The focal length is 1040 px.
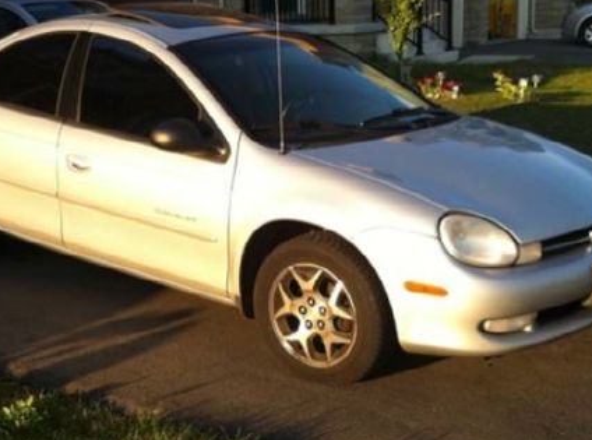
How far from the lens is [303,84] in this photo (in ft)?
17.8

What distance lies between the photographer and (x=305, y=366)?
459 cm

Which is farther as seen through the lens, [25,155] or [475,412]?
[25,155]

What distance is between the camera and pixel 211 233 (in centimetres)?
485

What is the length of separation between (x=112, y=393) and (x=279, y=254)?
947 millimetres

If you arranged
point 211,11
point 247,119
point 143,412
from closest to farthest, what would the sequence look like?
point 143,412 → point 247,119 → point 211,11

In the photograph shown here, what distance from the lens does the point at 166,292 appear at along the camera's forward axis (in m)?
5.92

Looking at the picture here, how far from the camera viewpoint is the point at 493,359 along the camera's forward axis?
4.95m

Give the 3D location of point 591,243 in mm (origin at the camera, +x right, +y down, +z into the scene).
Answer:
(1281, 103, 4591)

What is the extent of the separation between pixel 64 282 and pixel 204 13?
1788 mm

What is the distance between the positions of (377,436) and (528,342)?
769 mm

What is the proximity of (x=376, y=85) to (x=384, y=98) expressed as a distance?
0.17 metres

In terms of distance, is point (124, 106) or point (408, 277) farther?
point (124, 106)

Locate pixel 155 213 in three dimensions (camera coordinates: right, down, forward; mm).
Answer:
(-685, -34, 5050)

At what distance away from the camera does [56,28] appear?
581cm

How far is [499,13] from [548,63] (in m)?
8.79

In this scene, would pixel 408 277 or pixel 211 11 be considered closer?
pixel 408 277

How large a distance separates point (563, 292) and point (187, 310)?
6.94 ft

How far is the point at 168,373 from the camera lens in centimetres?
474

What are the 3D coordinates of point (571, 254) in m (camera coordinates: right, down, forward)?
(1.17, 0.15, 4.49)

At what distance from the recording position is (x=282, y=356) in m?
4.66

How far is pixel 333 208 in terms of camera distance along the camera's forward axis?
4.45 m

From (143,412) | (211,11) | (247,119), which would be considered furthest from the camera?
(211,11)
